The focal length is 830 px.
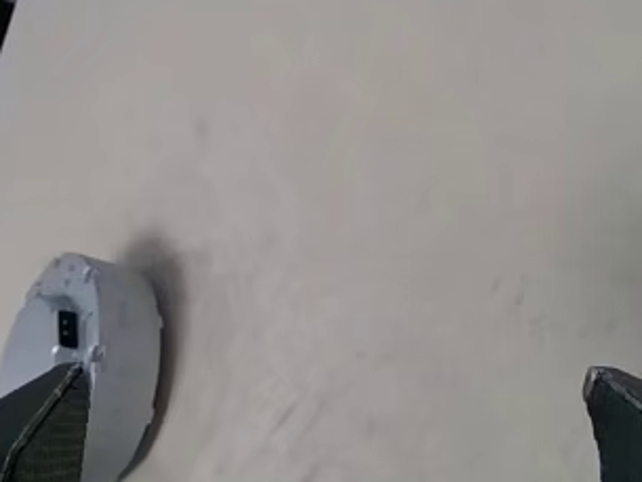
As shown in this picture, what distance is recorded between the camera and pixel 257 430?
251mm

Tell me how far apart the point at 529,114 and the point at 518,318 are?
50 millimetres

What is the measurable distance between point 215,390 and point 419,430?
0.09 m

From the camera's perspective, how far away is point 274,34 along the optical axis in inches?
12.41

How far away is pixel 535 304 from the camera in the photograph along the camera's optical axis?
188 mm

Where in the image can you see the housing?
[99,365]

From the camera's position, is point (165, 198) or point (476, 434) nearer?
point (476, 434)

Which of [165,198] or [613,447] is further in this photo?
[165,198]

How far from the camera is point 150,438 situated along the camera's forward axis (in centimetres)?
29.5

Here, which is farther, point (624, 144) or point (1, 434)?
point (624, 144)

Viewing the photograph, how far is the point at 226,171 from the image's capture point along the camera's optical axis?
0.31 metres

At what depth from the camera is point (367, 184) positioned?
0.25m

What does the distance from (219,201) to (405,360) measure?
0.401 ft

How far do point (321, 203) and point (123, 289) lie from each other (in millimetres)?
96

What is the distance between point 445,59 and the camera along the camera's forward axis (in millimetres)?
235

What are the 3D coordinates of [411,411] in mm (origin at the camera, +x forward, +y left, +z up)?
(205, -22, -42)

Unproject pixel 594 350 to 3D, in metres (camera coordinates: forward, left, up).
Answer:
(0.173, -0.055, -0.022)

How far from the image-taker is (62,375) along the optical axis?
9.8 cm
